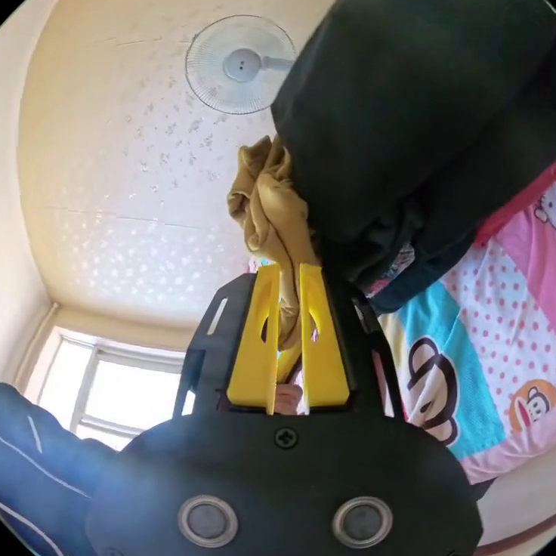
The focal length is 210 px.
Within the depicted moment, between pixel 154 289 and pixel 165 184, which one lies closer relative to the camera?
pixel 165 184

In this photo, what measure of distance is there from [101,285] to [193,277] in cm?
110.4

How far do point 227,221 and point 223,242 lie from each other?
0.198 m

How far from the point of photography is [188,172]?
1301mm

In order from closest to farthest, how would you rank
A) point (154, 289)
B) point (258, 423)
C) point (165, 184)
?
point (258, 423)
point (165, 184)
point (154, 289)

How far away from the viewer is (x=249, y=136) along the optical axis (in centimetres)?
120.2

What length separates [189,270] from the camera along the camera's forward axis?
1.891 meters

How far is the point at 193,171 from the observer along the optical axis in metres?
1.302

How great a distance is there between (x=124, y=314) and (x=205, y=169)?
1.803 meters

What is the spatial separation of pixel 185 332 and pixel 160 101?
2057mm

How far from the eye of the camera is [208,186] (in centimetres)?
139.7

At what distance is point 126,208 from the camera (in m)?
1.374

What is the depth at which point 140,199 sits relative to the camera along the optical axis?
53.32 inches

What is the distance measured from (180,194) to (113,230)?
2.412ft

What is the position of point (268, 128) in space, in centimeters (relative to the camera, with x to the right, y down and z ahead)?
(-6.8, -97.6, 117.8)

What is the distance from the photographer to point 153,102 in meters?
0.792

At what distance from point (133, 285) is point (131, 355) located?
76.4cm

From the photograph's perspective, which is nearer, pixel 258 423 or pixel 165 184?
pixel 258 423

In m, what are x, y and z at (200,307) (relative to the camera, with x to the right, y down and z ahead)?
(-0.855, 0.321, 2.227)

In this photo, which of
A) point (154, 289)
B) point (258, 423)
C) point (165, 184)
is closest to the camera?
point (258, 423)

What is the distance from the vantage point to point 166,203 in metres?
1.427

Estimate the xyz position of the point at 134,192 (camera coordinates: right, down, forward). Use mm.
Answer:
(-1099, -641, 1306)

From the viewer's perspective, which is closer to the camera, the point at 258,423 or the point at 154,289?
the point at 258,423
